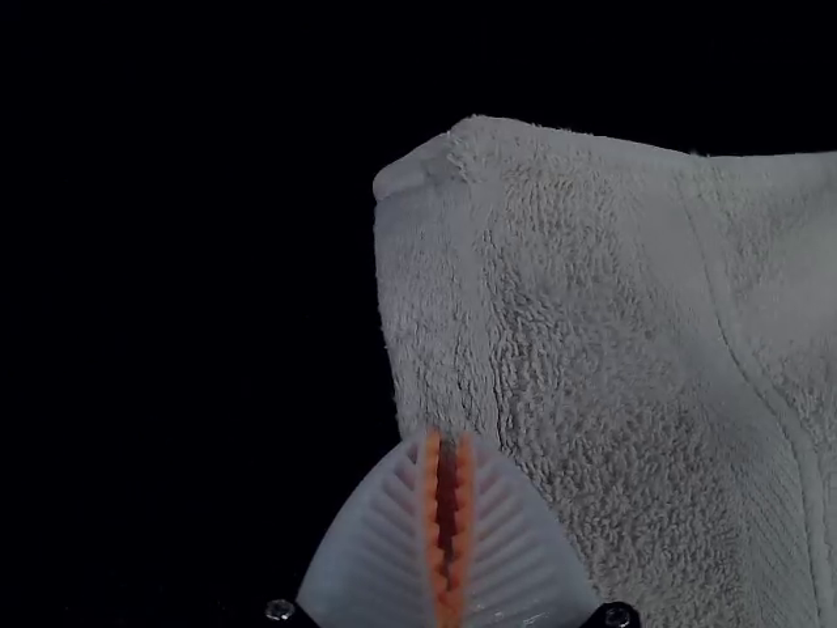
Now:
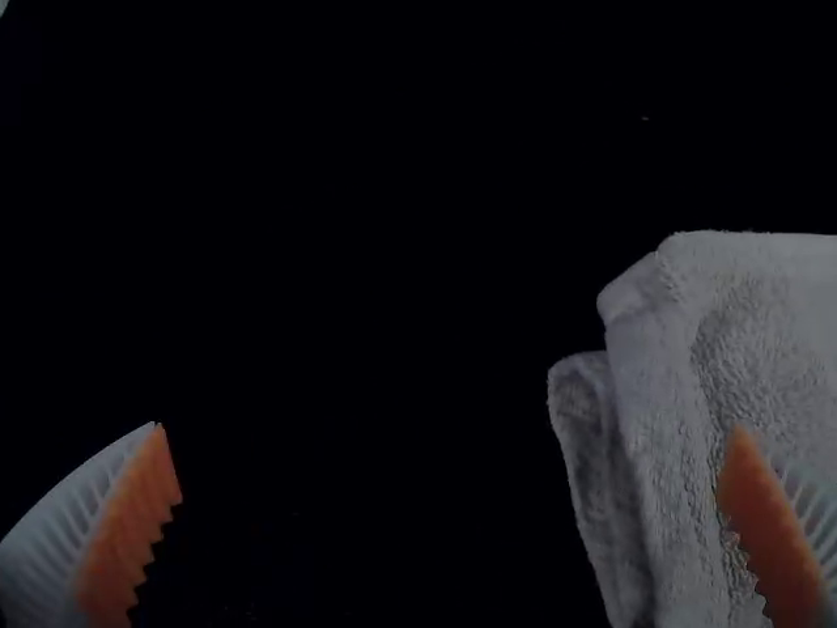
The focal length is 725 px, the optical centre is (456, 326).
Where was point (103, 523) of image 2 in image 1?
on the gripper
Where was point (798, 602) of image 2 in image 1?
on the gripper
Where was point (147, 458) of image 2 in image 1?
on the gripper
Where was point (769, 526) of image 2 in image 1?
on the gripper
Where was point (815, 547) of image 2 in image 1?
on the gripper
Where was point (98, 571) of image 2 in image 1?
on the gripper
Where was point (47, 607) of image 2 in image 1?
on the gripper
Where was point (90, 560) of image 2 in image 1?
on the gripper
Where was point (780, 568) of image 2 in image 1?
on the gripper
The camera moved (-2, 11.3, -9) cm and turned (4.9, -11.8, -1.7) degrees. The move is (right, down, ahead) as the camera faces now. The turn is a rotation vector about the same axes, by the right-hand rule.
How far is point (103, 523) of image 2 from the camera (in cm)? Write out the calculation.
In image 1: it moves with the camera, so can't triangulate
Depth ~ 7.8 cm
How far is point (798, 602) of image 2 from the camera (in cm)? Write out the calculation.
In image 1: it moves with the camera, so can't triangulate
Depth ~ 7.2 cm
